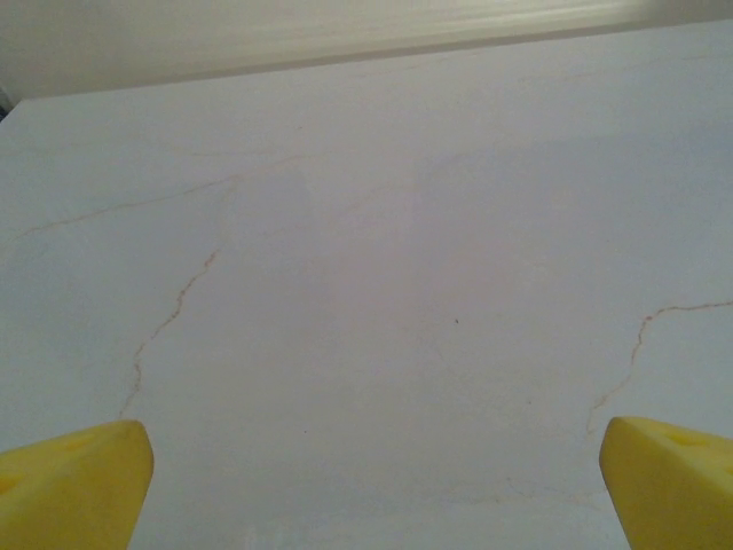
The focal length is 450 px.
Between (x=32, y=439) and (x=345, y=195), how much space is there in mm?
184

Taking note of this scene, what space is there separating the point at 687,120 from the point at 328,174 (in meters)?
0.232

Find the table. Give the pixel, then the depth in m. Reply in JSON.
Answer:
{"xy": [367, 288], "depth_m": 0.213}

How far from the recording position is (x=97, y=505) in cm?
7.8

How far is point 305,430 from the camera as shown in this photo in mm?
168

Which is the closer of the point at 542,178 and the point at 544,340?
the point at 544,340

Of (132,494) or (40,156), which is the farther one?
(40,156)

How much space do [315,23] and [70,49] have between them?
0.211 meters

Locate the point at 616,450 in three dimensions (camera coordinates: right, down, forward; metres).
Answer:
(0.050, 0.035, 0.089)

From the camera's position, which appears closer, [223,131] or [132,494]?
[132,494]

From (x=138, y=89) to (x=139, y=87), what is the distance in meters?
0.024

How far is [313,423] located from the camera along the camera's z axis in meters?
0.170

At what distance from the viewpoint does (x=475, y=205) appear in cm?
24.6

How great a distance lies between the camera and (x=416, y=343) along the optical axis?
0.623 ft

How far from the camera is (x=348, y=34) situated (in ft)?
1.288

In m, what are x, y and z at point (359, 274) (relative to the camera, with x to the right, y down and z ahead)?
(-0.004, 0.000, 0.219)

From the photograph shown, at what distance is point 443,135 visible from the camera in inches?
11.65

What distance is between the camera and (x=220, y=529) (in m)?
0.147
